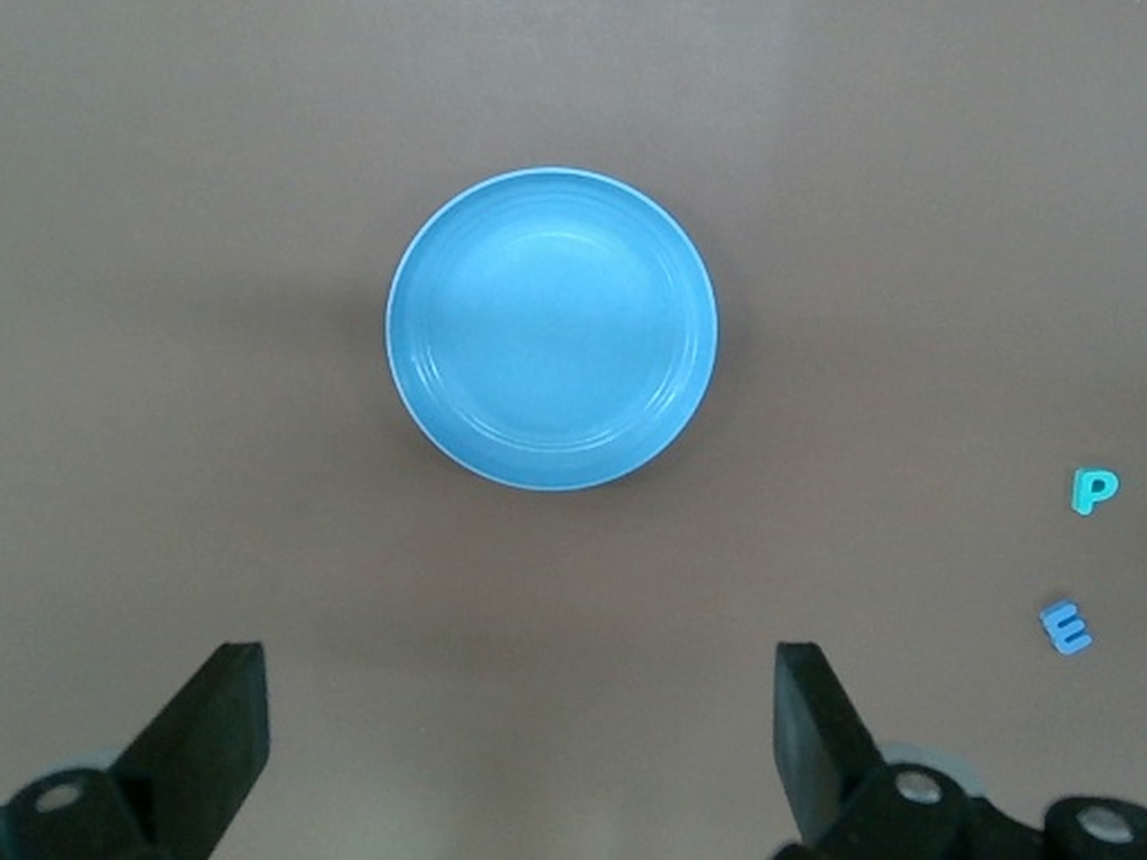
**Question:** What's the blue plate's width?
**Answer:** approximately 19.7 cm

